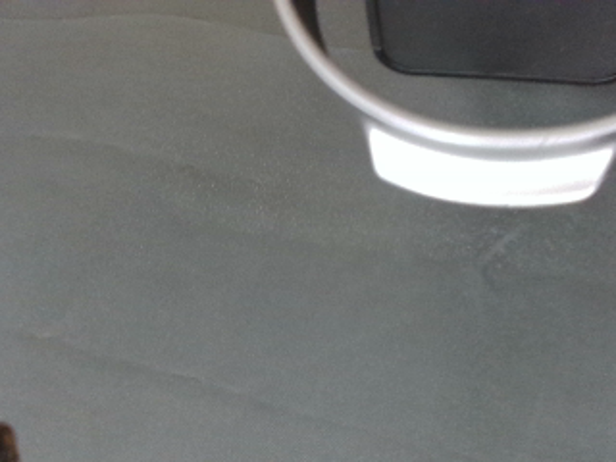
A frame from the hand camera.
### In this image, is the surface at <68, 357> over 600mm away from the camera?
Nope

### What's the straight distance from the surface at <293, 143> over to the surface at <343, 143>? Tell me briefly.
Straight-line distance, the surface at <293, 143> to the surface at <343, 143>: 36mm.

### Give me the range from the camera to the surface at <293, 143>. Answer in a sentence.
Relative to the camera, the surface at <293, 143> sits at a depth of 416mm.

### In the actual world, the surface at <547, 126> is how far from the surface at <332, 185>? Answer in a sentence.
The surface at <332, 185> lies at a distance from the surface at <547, 126> of about 142mm.

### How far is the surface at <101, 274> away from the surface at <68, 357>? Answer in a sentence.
Measured point to point, the surface at <101, 274> and the surface at <68, 357> are 55mm apart.

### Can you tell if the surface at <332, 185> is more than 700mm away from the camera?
Nope

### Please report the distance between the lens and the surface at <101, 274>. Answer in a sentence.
The surface at <101, 274> appears at a camera distance of 383mm.

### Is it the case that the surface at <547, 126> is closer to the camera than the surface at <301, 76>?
Yep

